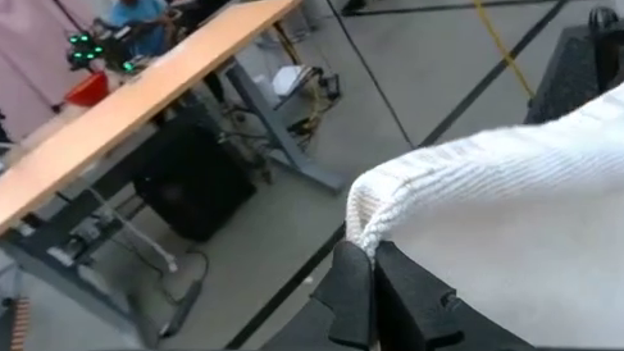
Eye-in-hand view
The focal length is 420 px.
Operator: Tell me if the workbench @ <103, 127> is beyond 90 cm from the camera.
Robot: Yes.
Operator: Range to the point at <154, 81> (cm)?
Robot: 192
Operator: How far does the camera sit from the point at <51, 231> (cm)?
Robot: 204
Operator: How far is the point at <91, 150> located from the workbench @ <103, 127> (cm)?
Robot: 20
Operator: Is the point at <91, 150> further back in the scene than the point at <388, 146>?
Robot: No.
